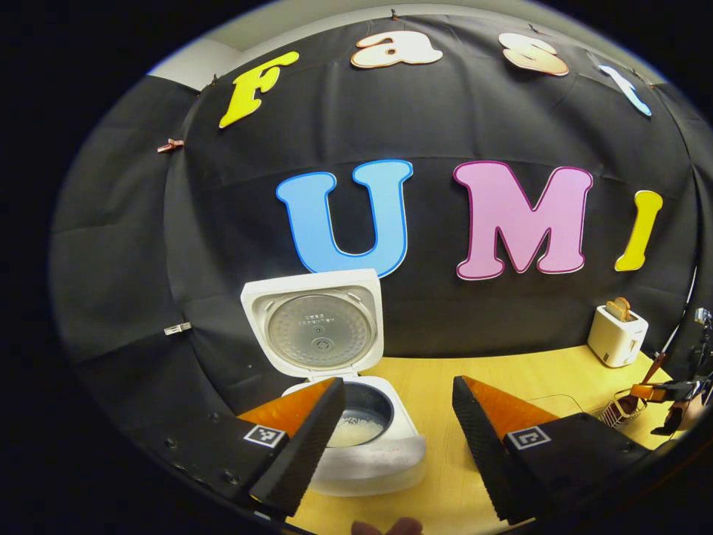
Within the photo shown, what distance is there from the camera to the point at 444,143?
0.417 m

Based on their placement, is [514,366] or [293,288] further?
[514,366]

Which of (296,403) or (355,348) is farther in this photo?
(355,348)

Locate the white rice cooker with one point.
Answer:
(372, 452)

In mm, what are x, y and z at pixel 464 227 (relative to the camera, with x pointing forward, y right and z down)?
(474, 233, -101)

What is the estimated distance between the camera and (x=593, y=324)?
0.444m

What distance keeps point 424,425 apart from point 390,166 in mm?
682

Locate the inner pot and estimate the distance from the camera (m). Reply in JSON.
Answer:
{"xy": [361, 425], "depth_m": 0.413}

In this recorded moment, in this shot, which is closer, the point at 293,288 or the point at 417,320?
the point at 293,288

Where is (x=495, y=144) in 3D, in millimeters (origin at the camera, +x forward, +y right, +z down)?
(379, 280, -305)

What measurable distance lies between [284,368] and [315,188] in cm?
46.0

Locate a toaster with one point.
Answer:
(617, 336)

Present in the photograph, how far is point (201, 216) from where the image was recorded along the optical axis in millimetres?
673

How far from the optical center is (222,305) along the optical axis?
2.429ft

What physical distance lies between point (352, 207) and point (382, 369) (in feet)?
1.827

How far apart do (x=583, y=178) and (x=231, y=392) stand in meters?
1.334

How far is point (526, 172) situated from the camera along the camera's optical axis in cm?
37.6

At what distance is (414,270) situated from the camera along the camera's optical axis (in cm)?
55.2

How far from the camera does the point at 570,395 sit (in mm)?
335

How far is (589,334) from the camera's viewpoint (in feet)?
1.521

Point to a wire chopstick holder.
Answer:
(621,411)
